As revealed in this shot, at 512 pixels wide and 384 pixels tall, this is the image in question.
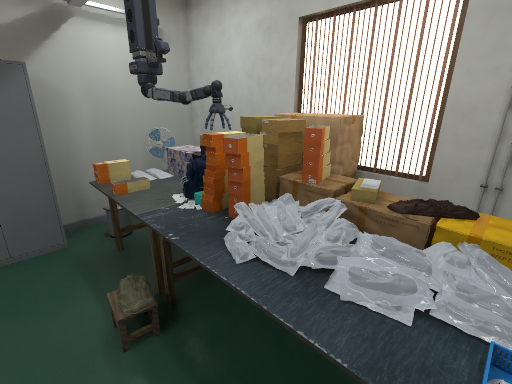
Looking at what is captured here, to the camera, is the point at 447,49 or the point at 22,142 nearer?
the point at 447,49

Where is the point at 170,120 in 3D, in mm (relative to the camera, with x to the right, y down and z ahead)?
(-1218, -1019, 3790)

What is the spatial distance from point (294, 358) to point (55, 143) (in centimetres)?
316.9

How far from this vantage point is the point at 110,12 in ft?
9.85

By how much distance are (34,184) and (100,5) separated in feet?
6.42

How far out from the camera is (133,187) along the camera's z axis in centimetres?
224.1

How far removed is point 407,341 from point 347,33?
7.475 ft

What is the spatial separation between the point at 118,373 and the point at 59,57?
3028mm

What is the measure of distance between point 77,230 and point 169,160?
1568 mm

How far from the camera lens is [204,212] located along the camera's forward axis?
184.8cm

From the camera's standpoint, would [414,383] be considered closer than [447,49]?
Yes

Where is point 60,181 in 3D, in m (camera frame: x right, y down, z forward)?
(-2.232, -0.120, 3.037)

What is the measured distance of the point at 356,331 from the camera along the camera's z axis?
889mm

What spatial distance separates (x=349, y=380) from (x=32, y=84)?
12.171 ft

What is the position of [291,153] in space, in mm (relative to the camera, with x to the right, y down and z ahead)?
(271, -294, 2034)

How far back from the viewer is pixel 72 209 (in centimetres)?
318.6

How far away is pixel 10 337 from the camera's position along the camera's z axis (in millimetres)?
1748

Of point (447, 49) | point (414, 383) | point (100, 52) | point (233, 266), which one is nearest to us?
point (414, 383)

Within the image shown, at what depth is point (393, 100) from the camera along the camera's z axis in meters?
2.11

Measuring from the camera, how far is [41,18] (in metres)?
2.62

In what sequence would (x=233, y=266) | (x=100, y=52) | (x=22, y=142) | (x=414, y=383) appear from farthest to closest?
(x=100, y=52), (x=22, y=142), (x=233, y=266), (x=414, y=383)

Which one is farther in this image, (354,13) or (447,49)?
(354,13)

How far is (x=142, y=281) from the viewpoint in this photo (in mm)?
1743
